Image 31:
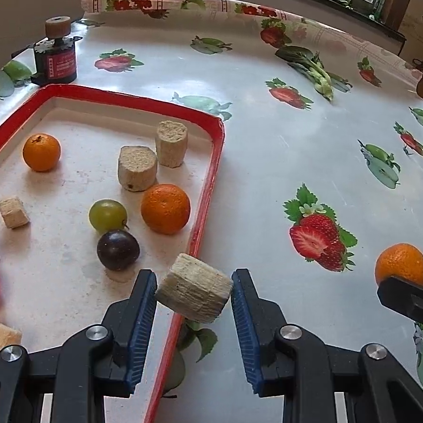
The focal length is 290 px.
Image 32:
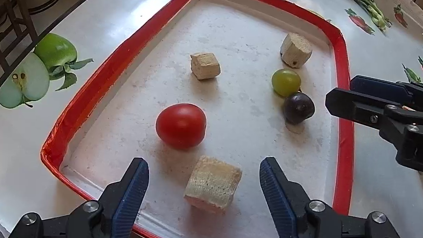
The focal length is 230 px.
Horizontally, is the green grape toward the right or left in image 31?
left
